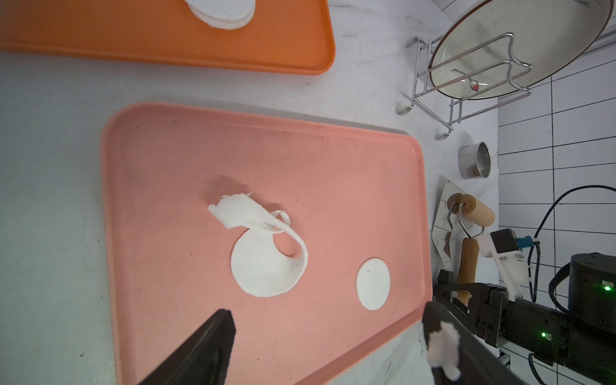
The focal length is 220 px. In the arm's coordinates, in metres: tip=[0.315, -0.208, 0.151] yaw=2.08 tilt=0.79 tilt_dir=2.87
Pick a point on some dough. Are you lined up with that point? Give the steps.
Dough: at (263, 263)
Spot straight below the gripper: (234, 257)
Error right in the image ≈ 0.027 m
Error up in the image ≈ -0.008 m
Image right, in the arm's axes = (cos(yaw), sin(yaw)) = (cos(2.08), sin(2.08)) = (-0.487, 0.873)
Image up, in the arm's axes = (-sin(yaw), cos(yaw)) = (-0.873, -0.487)
Move = error right × image right + error up × image up = 0.027 × (-0.487, 0.873) + (-0.008) × (-0.873, -0.487) = (-0.006, 0.027) m
Target = tip + move = (0.315, -0.208) + (-0.006, 0.027) = (0.309, -0.181) m
Length of the move = √((-0.006)² + 0.027²) = 0.028 m
Lined up (within 0.02 m)? 0.028 ≥ 0.02, so no
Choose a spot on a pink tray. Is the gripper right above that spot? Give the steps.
Pink tray: at (333, 159)
Spot straight below the gripper: (234, 257)
Error right in the image ≈ 0.118 m
Error up in the image ≈ 0.099 m
Image right, in the arm's axes = (cos(yaw), sin(yaw)) = (cos(2.08), sin(2.08)) = (-0.487, 0.873)
Image up, in the arm's axes = (-sin(yaw), cos(yaw)) = (-0.873, -0.487)
Move = error right × image right + error up × image up = 0.118 × (-0.487, 0.873) + 0.099 × (-0.873, -0.487) = (-0.144, 0.055) m
Target = tip + move = (0.315, -0.208) + (-0.144, 0.055) = (0.171, -0.153) m
Length of the move = √((-0.144)² + 0.055²) = 0.154 m
Lined up (within 0.02 m)? 0.154 ≥ 0.02, so no
